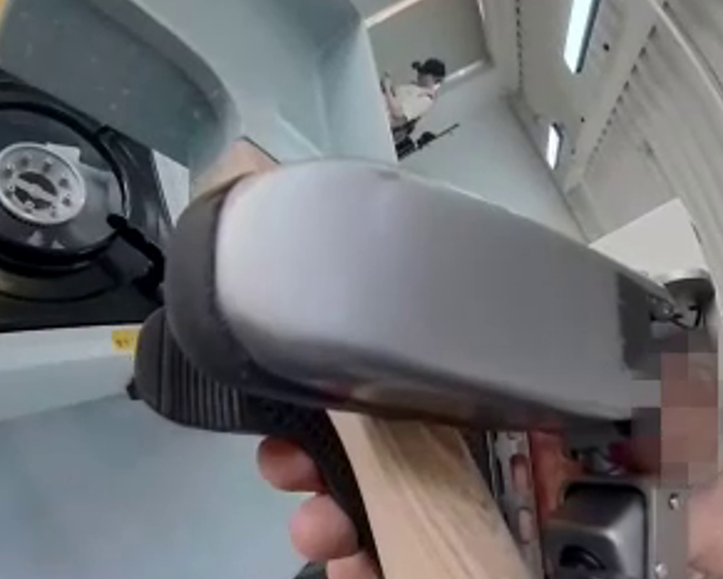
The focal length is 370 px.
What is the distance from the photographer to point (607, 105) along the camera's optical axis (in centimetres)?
284.8

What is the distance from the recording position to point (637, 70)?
224.0cm

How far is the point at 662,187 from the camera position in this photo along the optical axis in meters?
2.613

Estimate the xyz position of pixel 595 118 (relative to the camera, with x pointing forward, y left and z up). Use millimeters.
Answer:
(3129, -2044, 1783)

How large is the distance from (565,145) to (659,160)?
5.928 feet

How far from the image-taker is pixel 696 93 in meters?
1.674

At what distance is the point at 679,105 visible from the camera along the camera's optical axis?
191.6 centimetres

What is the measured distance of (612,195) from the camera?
379.2cm

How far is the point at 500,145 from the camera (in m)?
4.978

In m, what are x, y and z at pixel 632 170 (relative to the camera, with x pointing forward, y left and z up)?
(3.047, -2.453, 1.322)

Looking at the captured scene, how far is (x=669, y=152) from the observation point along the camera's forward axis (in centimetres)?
227.7

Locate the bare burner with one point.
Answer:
(23, 180)
